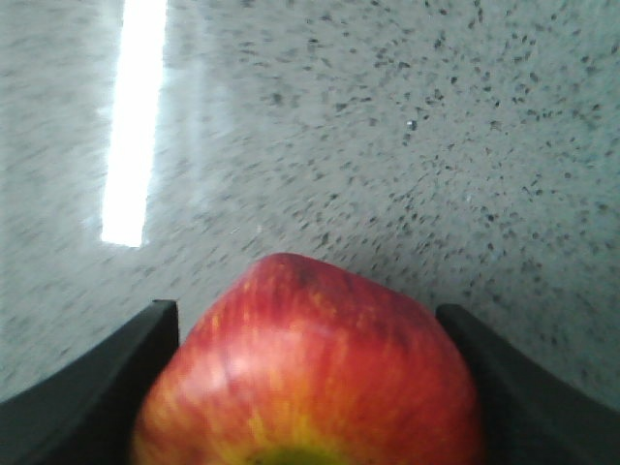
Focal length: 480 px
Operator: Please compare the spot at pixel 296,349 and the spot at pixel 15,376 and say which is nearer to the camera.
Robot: The spot at pixel 296,349
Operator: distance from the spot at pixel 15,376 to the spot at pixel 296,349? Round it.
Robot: Around 0.18 meters
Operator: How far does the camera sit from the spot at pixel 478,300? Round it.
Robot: Around 0.17 meters
